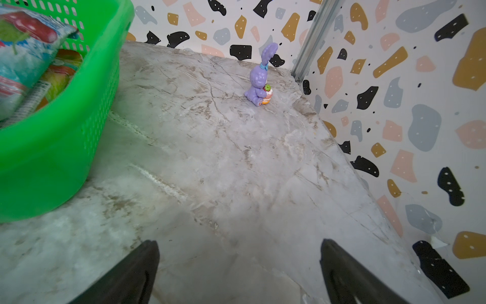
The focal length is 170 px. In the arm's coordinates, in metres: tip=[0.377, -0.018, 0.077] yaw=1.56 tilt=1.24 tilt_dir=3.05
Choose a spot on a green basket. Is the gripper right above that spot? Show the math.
Green basket: pixel (48, 146)
Where the gripper would land: (223, 273)
Error right in the picture ~ -0.096 m
Error up in the picture ~ 0.025 m
Picture right, in the arm's axes = (cos(yaw), sin(yaw)) = (cos(1.56), sin(1.56)) = (0.011, 1.000)
Picture up, in the arm's axes = (-sin(yaw), cos(yaw)) = (-1.000, 0.011)
Move = error right * picture right + error up * picture up = -0.096 * (0.011, 1.000) + 0.025 * (-1.000, 0.011) = (-0.026, -0.096) m
Target = tip + move = (0.377, -0.018) + (-0.026, -0.096) = (0.351, -0.114) m
Length of the move = sqrt((-0.026)**2 + (-0.096)**2) = 0.099 m
Lined up (within 0.02 m)? 0.099 >= 0.02, so no
